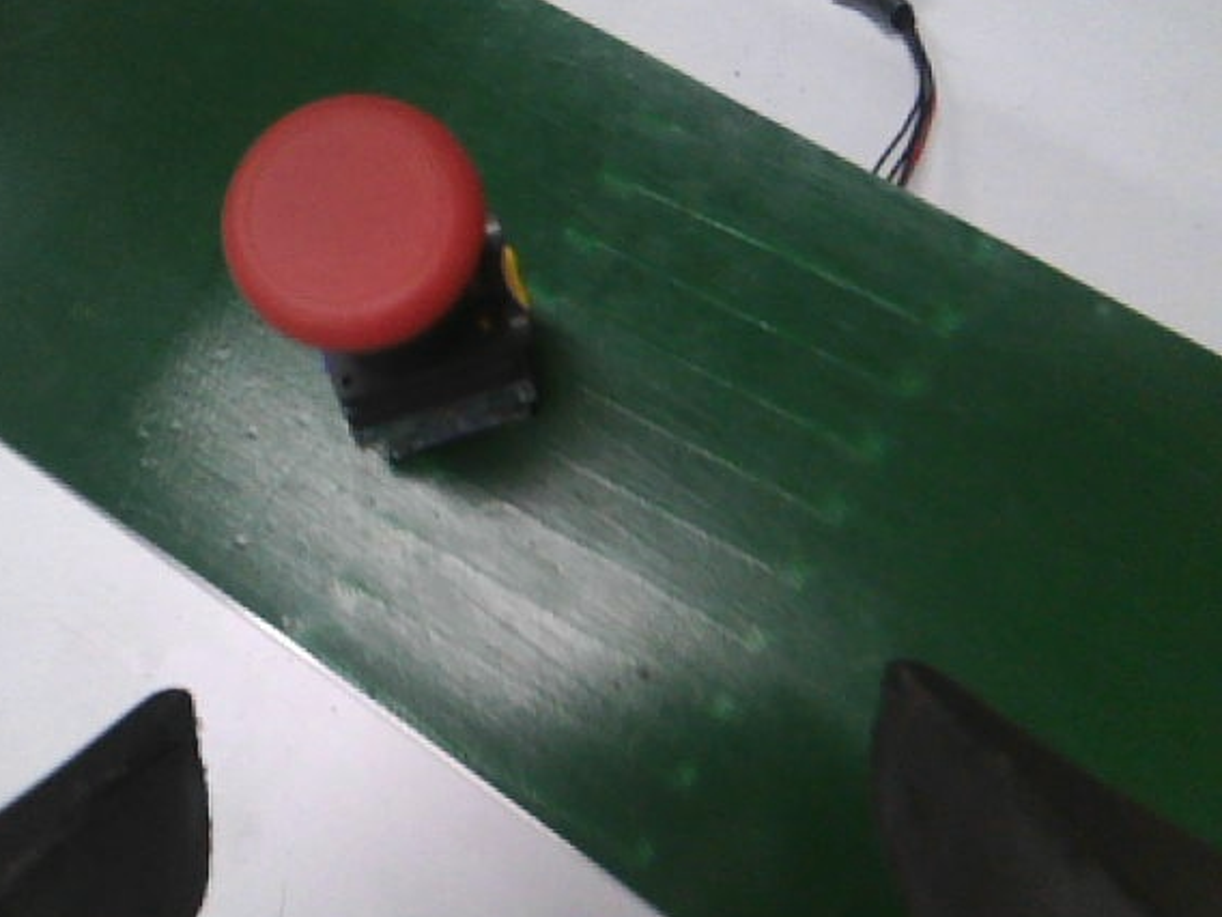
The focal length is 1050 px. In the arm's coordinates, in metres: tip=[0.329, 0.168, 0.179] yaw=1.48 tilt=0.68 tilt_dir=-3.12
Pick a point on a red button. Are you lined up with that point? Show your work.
Red button: at (356, 214)
Going straight down, the gripper lands at: (590, 778)
Gap right in the picture ≈ -0.027 m
Gap up in the picture ≈ 0.079 m
Picture right, in the arm's axes = (cos(yaw), sin(yaw)) = (cos(1.48), sin(1.48)) = (0.091, 0.996)
Picture up, in the arm's axes = (-sin(yaw), cos(yaw)) = (-0.996, 0.091)
Move = gap right · picture right + gap up · picture up = -0.027 · (0.091, 0.996) + 0.079 · (-0.996, 0.091) = (-0.081, -0.020) m
New position = tip + move = (0.329, 0.168) + (-0.081, -0.020) = (0.248, 0.148) m
Distance to move = √((-0.081)² + (-0.020)²) = 0.083 m
Lined up (within 0.02 m)? 0.083 ≥ 0.02, so no
